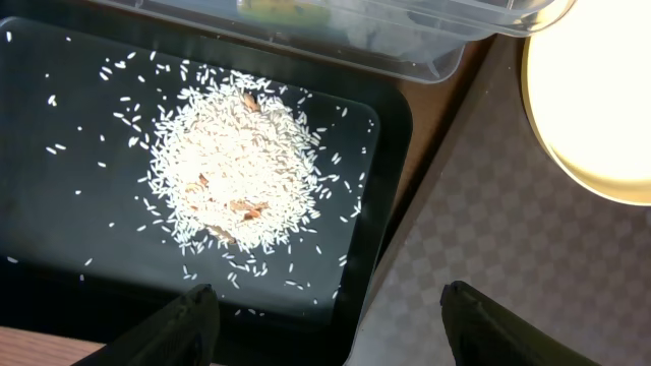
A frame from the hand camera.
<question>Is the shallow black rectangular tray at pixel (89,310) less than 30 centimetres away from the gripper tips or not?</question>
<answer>yes</answer>
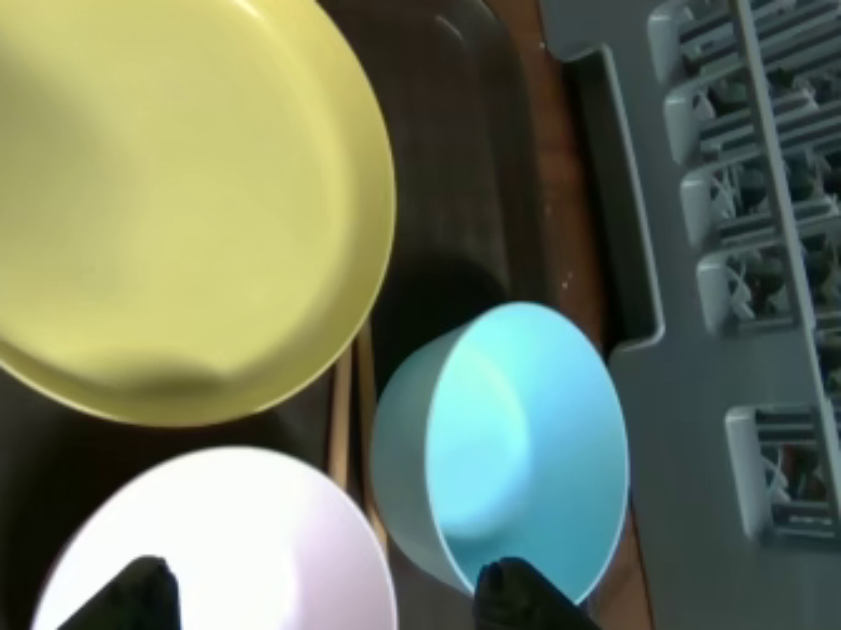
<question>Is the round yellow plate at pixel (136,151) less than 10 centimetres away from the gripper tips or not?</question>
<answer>no</answer>
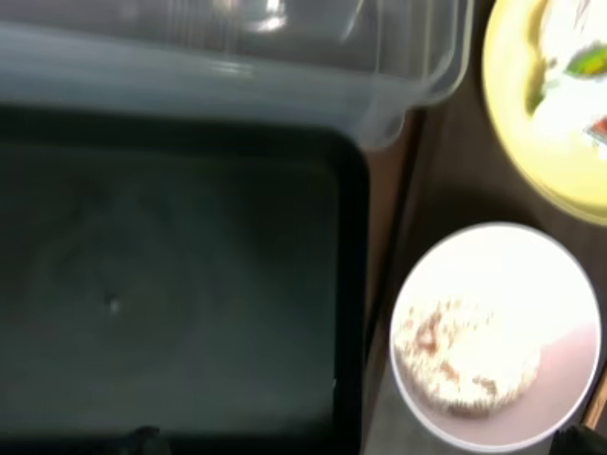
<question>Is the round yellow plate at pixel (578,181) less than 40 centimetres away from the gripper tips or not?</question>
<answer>yes</answer>
